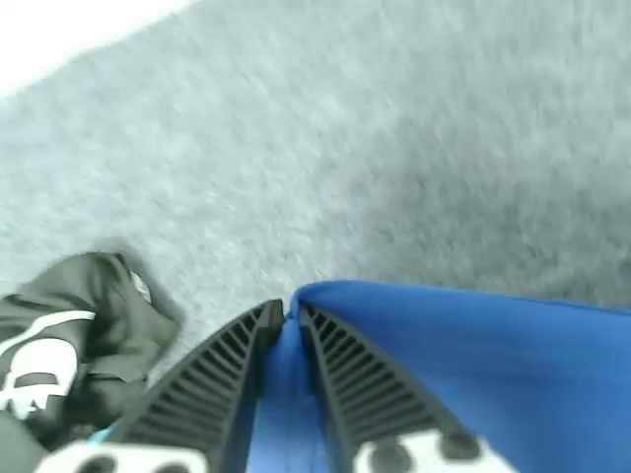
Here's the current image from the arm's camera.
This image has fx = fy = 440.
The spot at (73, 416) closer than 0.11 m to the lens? No.
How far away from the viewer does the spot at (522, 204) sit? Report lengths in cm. 27.1
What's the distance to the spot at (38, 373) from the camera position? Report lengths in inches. 10.5
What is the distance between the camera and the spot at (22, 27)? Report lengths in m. 0.331
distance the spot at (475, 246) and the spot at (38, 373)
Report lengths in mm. 273
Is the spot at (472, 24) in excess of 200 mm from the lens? Yes.
